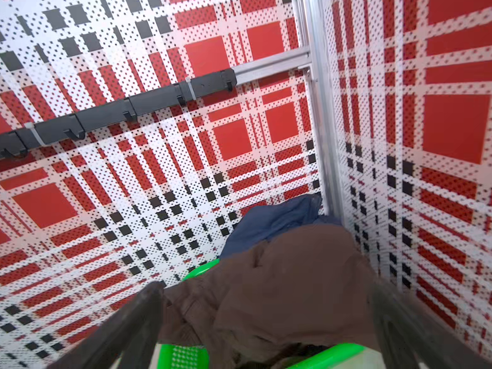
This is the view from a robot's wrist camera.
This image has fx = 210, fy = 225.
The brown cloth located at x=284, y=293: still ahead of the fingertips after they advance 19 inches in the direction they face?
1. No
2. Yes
1.
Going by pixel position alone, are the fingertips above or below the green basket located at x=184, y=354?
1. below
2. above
2.
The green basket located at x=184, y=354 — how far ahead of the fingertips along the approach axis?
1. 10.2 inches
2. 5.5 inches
2.
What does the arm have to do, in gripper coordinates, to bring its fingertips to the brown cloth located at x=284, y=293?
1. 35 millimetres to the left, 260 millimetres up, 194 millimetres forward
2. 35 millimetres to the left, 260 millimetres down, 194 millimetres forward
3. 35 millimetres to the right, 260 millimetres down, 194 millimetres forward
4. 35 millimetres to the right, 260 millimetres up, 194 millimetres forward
3.
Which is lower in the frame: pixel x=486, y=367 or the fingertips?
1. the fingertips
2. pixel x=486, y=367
2.
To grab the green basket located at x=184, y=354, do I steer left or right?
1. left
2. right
1.
